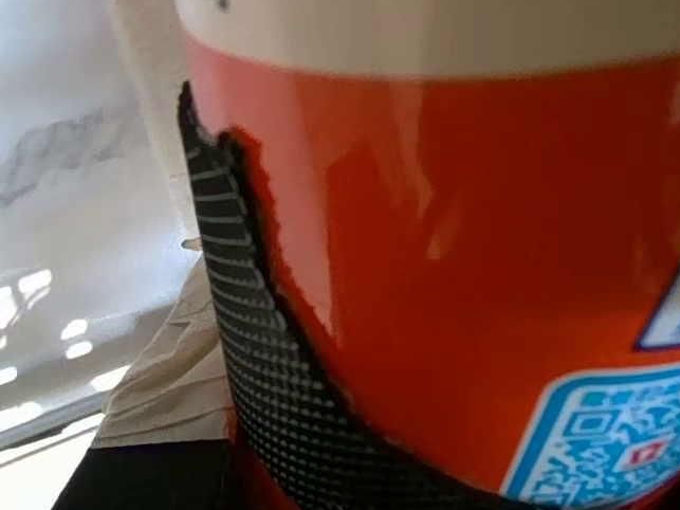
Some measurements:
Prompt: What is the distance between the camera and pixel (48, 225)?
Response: Approximately 48.1 cm

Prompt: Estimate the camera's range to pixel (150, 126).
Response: Approximately 48.6 cm

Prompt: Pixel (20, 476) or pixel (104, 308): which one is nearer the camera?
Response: Pixel (20, 476)

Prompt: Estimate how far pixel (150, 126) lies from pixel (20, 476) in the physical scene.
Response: Approximately 24.5 cm

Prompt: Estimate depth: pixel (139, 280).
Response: Approximately 50.5 cm

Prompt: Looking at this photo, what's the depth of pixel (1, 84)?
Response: Approximately 45.5 cm

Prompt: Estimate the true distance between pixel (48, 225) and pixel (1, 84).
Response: Approximately 9.8 cm

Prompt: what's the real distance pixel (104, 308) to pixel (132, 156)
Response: Approximately 11.3 cm

